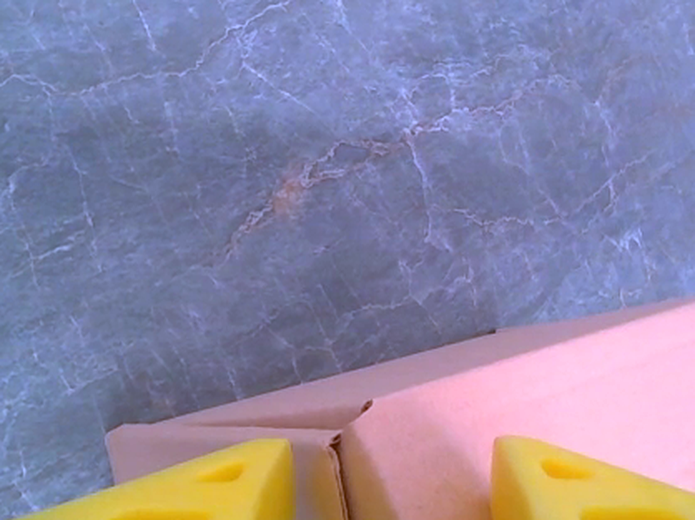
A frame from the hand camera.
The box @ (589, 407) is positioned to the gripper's right.
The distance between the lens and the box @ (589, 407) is 4.6in.
